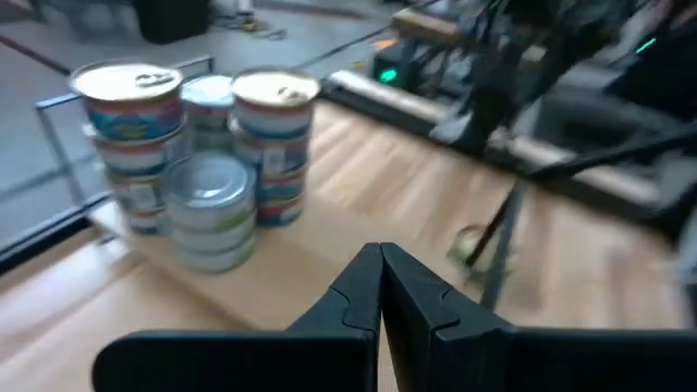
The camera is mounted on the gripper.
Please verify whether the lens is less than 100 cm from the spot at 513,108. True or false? true
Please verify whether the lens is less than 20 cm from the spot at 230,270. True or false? false
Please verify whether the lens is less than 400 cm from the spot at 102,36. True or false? true
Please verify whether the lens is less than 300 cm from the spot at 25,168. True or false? true
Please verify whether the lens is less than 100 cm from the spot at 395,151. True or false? true
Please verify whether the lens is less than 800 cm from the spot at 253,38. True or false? true
